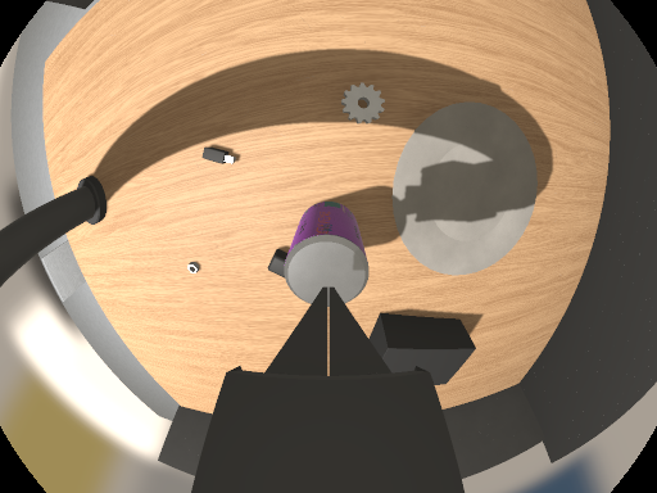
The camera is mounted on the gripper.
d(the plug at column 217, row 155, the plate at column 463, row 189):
311 mm
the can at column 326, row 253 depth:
186 mm
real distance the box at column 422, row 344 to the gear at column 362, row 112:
315 mm
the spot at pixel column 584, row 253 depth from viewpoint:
304 mm
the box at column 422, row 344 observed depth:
301 mm
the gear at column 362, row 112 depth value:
217 mm
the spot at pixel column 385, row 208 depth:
282 mm
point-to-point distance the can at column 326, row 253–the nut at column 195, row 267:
241 mm
